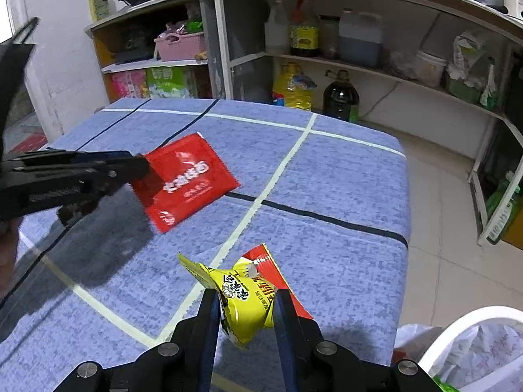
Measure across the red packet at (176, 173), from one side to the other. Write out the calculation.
Physical size ≈ 6.8 cm
Opposite edges: (159, 147), (199, 210)
Size in pixels = √((199 - 159)² + (210 - 147)²) = 75 px
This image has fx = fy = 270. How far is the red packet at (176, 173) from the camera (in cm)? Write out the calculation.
Depth = focal length × physical size / size in pixels = 270 × 6.8 / 75 = 24.5 cm
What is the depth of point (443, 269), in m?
0.634
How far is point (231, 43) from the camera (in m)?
0.756
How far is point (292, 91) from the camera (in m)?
1.000
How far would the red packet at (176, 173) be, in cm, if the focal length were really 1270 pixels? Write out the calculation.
Depth = focal length × physical size / size in pixels = 1270 × 6.8 / 75 = 115.1 cm
